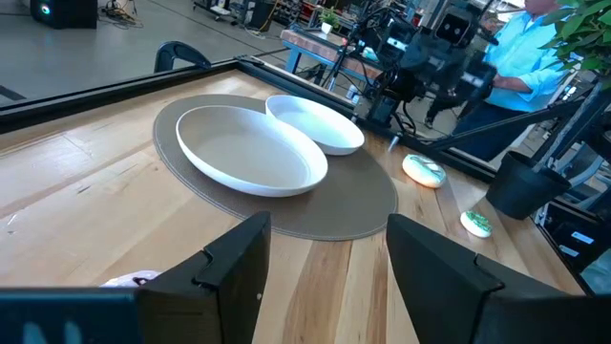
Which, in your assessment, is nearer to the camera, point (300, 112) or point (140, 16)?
point (300, 112)

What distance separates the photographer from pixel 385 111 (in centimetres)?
71.5

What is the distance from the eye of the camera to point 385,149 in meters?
0.663

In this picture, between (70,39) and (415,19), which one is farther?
(70,39)

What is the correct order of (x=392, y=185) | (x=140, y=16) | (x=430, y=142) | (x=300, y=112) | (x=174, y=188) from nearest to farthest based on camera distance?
(x=174, y=188), (x=392, y=185), (x=300, y=112), (x=430, y=142), (x=140, y=16)

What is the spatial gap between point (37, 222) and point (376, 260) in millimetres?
315

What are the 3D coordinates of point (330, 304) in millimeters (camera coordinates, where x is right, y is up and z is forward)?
(21, -116, 277)

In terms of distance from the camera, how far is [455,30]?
1.681 feet

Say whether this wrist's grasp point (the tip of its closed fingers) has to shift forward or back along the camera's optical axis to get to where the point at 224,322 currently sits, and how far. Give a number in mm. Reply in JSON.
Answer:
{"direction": "back", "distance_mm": 49}

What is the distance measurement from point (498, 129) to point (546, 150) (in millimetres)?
104

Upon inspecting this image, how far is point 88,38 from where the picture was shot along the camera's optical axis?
292.6cm

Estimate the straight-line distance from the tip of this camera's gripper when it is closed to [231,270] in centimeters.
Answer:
5.2

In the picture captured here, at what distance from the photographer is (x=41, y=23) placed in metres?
2.839

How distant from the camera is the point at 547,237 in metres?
0.585

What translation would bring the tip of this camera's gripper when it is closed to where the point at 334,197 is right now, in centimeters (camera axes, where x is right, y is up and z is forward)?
(2.7, -1.2, 31.7)

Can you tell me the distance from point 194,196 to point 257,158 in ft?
0.381

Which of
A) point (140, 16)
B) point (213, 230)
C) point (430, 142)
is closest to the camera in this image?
point (213, 230)

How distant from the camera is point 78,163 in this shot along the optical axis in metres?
0.306

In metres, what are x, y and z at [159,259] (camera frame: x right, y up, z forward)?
(-0.121, -0.069, 0.252)

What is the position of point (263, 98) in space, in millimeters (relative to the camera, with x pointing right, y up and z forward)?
(-95, 161, 655)

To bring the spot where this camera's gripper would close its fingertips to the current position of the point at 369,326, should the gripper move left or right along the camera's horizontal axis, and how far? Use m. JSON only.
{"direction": "right", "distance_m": 0.045}

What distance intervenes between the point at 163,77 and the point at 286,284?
1.345ft

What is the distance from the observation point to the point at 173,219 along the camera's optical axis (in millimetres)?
292

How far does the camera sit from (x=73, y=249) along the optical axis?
0.232 m

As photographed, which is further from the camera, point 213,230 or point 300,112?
point 300,112

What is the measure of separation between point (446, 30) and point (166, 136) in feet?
1.564

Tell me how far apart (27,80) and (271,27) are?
4252mm
